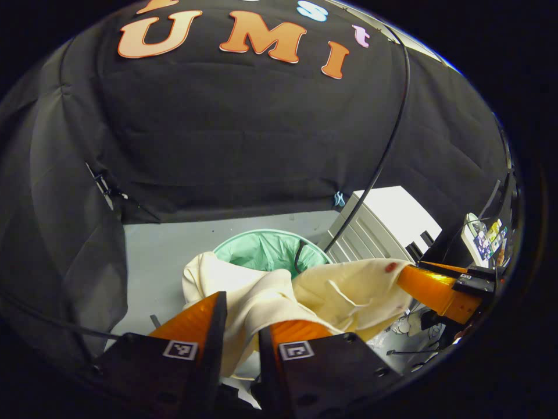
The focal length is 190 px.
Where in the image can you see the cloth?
[277,291]

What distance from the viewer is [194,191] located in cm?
88.4

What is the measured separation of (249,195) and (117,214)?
2.499 feet

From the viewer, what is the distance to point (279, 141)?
2.665ft

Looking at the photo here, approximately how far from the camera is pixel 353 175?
3.931 ft

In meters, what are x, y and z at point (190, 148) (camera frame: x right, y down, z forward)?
(-0.364, -0.300, 0.689)

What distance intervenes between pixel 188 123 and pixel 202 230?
69.5cm

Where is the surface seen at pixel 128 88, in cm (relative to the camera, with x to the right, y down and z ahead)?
(-51.6, -52.8, 36.5)

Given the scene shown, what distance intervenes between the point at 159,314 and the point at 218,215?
0.718 m

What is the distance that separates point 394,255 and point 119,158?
1.252 m

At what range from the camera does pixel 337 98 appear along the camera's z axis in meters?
0.695

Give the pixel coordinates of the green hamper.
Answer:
(260,250)

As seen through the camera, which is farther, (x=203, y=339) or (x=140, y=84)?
(x=140, y=84)

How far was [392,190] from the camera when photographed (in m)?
0.911

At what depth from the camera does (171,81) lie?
433mm

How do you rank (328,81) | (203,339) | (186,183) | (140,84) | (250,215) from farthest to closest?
(250,215) > (186,183) > (328,81) > (140,84) > (203,339)

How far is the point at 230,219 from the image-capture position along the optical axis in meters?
1.135

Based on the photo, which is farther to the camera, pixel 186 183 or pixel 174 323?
pixel 186 183

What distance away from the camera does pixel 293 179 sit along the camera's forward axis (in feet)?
3.426
